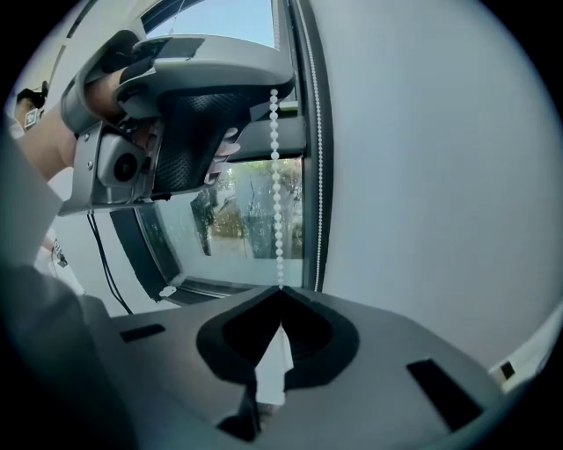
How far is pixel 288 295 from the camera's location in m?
0.086

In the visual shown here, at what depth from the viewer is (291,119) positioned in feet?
0.694

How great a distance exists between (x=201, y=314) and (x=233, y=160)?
0.968ft

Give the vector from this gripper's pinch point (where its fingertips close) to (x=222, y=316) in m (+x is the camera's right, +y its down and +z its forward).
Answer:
(-0.024, -0.005, -0.050)

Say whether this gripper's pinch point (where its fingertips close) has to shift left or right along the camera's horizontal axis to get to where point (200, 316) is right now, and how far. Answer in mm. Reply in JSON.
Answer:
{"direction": "left", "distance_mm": 36}

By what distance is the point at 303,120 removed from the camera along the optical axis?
0.210 metres

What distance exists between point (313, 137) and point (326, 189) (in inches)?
3.20

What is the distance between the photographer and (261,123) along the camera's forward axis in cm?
21.7

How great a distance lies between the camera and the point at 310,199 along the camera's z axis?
212 mm

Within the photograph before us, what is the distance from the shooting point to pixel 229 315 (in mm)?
58

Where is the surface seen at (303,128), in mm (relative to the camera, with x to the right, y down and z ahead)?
(39, -175, 216)

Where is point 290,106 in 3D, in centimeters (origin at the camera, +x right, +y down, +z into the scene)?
(1.5, -20.4, 18.9)

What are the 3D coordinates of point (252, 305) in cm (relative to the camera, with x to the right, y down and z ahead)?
(-1.7, 4.8, 6.9)

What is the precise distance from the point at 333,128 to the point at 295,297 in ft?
0.712

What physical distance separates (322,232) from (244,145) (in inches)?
8.73

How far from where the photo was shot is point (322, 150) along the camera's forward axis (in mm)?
180

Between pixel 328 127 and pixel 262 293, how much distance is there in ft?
0.731

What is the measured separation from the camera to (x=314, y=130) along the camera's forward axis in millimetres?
170

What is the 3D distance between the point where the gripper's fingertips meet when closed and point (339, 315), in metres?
0.060

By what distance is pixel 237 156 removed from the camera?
9.86 inches
